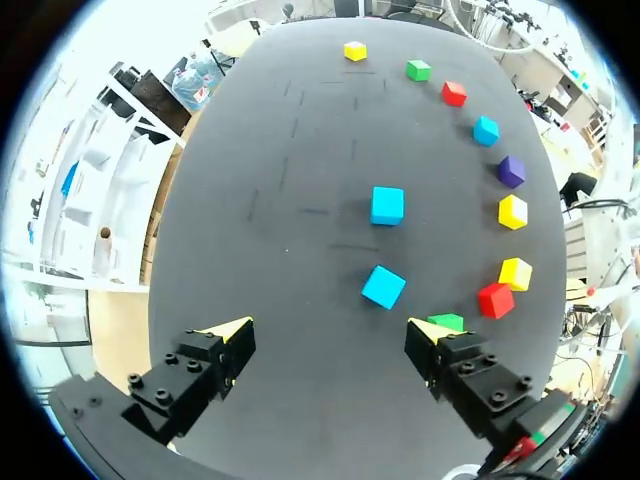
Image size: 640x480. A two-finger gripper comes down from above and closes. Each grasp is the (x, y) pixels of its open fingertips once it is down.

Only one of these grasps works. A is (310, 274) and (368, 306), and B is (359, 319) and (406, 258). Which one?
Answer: B

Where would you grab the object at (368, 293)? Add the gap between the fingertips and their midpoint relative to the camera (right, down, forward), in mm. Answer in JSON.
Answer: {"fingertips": [[359, 272], [402, 300]], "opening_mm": 53, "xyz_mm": [52, 42, 204]}

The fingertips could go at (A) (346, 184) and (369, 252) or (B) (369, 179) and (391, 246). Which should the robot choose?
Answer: B

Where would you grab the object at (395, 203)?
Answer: [[360, 208], [409, 211]]

